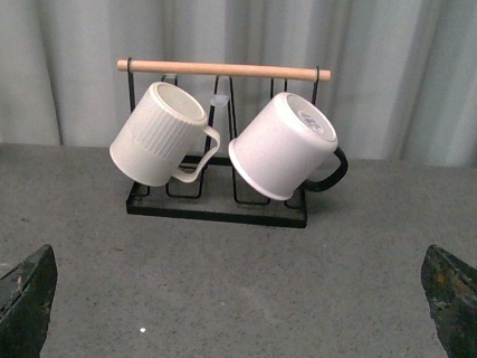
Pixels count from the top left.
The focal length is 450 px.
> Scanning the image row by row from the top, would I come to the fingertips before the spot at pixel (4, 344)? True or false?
true
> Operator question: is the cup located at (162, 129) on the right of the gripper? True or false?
false
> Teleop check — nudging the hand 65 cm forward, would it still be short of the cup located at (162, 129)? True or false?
false
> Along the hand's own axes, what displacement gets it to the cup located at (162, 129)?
4.3 cm left, then 14.4 cm down, then 35.2 cm forward
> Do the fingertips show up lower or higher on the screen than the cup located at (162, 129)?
lower
